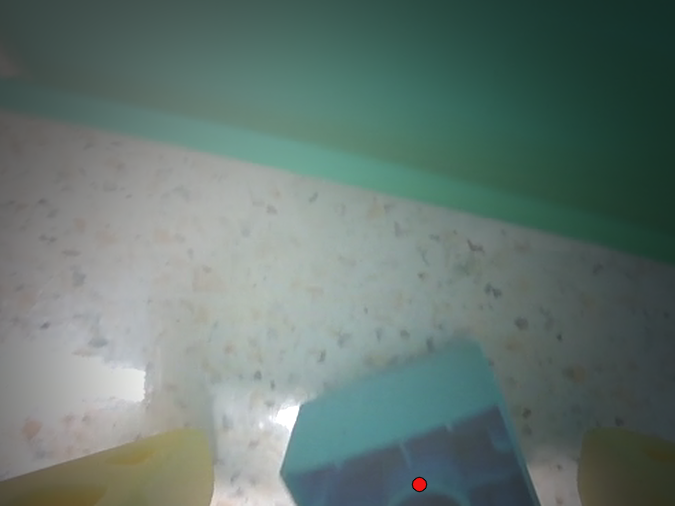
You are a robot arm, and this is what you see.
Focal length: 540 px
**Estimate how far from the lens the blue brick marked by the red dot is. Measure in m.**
0.074

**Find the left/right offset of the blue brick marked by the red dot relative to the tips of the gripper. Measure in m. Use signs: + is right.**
0.003

